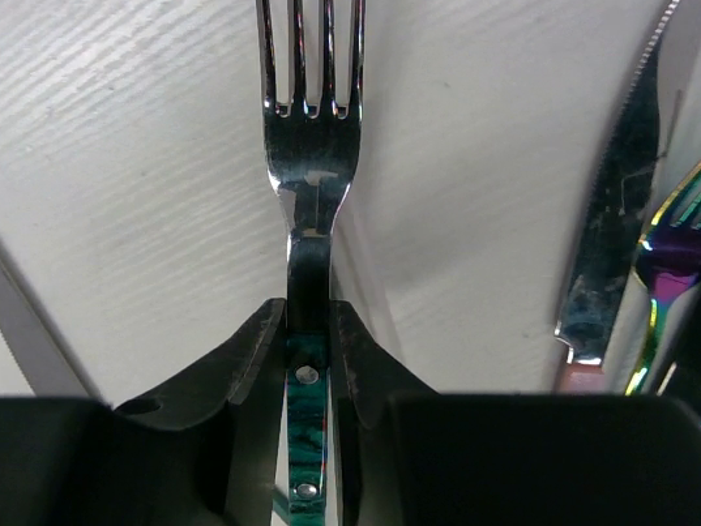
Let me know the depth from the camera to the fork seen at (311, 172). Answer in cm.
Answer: 12.8 cm
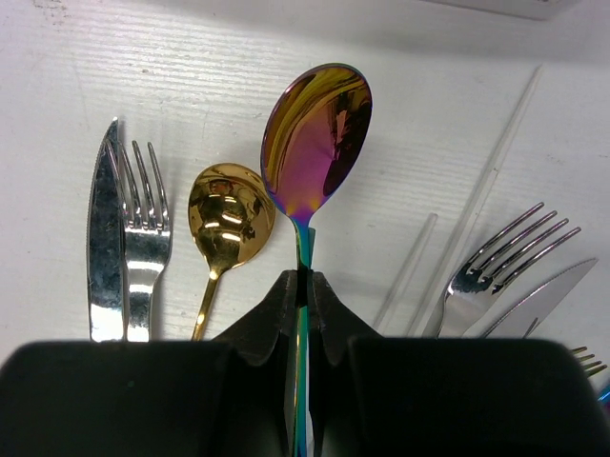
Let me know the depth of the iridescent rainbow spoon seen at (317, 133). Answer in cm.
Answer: 12.9 cm
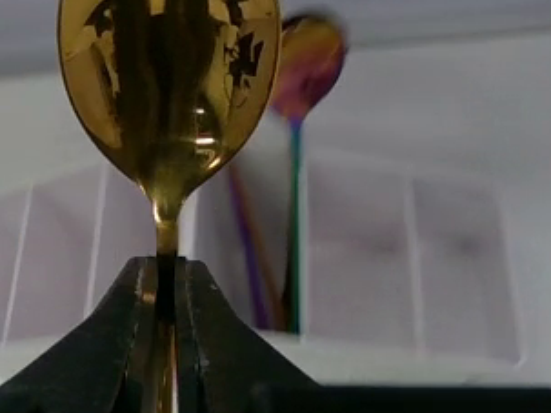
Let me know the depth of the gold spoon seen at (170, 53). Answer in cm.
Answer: 11.9 cm
